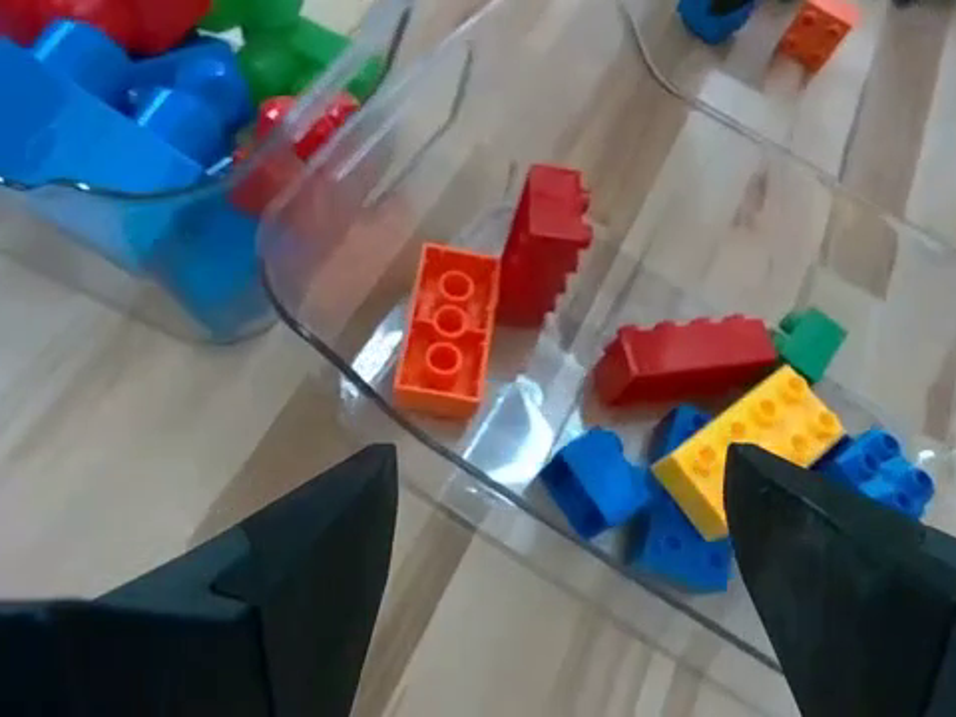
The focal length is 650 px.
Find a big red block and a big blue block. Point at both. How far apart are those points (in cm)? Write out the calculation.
Big red block: at (670, 361), depth: about 24.5 cm
Big blue block: at (670, 550), depth: about 22.9 cm
Gap in the image plane: about 6.7 cm
Depth gap = 24.5 - 22.9 = 1.6 cm
Total distance = sqrt(gap in the image plane^2 + depth gap^2) = sqrt(6.7^2 + 1.6^2) = 6.9 cm
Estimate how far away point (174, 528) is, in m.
0.22
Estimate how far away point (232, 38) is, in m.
0.28
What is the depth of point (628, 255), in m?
0.31
